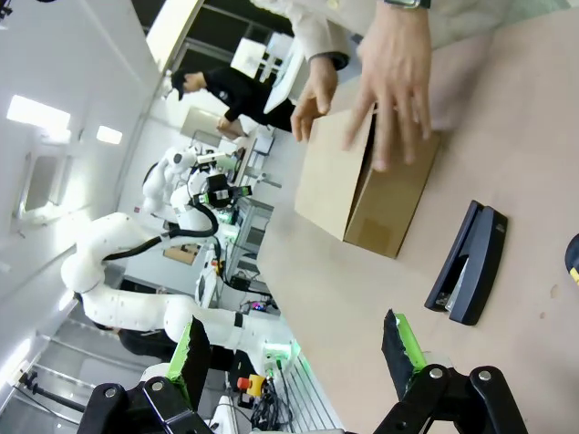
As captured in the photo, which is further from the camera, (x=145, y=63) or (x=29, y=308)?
(x=145, y=63)

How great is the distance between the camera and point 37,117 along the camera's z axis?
6.451 ft

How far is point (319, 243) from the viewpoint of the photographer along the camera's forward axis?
0.704m

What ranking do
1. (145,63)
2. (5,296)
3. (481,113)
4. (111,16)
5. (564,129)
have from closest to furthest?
(564,129) < (481,113) < (5,296) < (111,16) < (145,63)

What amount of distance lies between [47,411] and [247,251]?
256.8cm

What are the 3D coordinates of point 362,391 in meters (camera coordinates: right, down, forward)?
(0.100, 0.238, 0.406)

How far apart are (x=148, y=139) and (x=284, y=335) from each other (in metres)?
5.278

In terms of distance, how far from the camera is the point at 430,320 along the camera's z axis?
343 millimetres

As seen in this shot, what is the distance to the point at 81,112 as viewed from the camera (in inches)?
108.35

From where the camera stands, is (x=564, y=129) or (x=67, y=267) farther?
(x=67, y=267)

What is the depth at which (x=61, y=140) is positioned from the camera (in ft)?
8.229

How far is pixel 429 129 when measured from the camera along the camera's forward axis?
1.197 ft

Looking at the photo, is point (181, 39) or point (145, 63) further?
point (181, 39)

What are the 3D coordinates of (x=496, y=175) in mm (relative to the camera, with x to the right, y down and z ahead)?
(224, -46, 311)

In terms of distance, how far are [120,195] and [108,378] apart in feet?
10.686

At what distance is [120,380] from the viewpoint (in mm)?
3058

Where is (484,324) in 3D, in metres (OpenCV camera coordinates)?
(0.188, 0.102, 0.271)

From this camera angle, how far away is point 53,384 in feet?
8.007

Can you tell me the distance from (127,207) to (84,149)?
2.296 m

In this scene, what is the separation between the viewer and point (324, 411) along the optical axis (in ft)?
2.337

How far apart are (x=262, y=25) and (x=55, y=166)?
184.59 inches

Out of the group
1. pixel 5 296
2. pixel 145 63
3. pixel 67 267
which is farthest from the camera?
pixel 145 63

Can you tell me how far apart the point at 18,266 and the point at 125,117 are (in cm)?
273.4
